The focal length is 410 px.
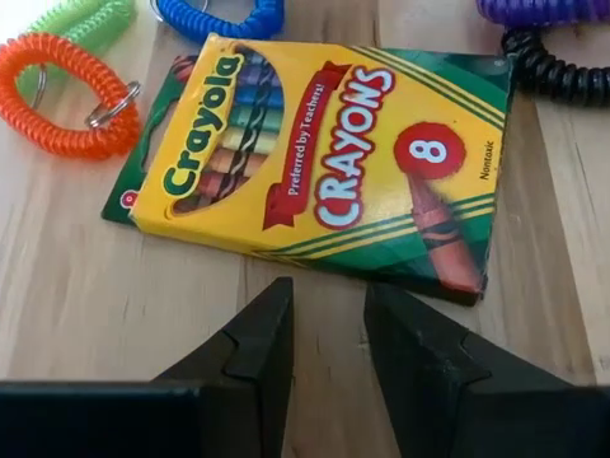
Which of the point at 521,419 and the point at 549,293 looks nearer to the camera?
the point at 521,419

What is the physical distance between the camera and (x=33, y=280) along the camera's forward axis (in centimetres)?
13.1

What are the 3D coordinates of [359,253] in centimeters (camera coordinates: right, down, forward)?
(1.4, 0.6, 10.6)

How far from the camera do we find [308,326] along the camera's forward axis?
112mm

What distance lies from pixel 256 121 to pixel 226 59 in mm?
29

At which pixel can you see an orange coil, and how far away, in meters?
(56, 94), 0.160 meters

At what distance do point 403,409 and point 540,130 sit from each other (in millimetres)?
91

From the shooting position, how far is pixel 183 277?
0.12 meters

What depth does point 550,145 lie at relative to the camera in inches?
4.73

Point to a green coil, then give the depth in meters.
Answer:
[89,19], 0.166 meters

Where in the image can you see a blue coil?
(217, 17)

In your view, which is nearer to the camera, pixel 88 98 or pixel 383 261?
pixel 383 261

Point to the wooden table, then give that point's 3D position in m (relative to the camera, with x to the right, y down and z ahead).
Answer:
(38,305), at (-0.085, 0.024, 0.128)

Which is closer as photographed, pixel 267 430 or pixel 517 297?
pixel 267 430

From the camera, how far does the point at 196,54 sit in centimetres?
15.6

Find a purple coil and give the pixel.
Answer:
[552, 12]

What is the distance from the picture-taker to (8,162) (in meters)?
0.15

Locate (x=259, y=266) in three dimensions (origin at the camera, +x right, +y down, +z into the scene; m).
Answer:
(-0.013, 0.011, 0.121)

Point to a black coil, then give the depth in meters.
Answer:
[590,75], 0.119 meters

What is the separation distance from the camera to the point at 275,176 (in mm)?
118

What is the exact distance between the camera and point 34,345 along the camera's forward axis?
12.3 cm

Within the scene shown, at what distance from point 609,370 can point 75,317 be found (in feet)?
0.47

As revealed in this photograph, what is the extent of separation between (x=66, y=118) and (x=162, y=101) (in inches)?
1.74
